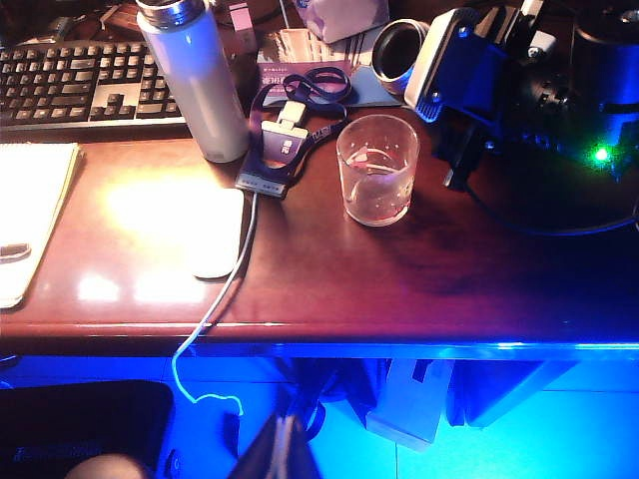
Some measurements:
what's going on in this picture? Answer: it looks down on a cluttered, shiny reddish-brown desk with various items on it, and strong blue light on the floor below.
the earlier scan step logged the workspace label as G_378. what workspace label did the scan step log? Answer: the scan step logged the label G_378.
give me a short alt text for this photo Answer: a messy wooden desk seen from above, lit partly in blue.
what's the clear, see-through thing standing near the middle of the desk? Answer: a drinking glass
Distance of point 227,395 from the lens (inches)? Just the number. Answer: 52.2
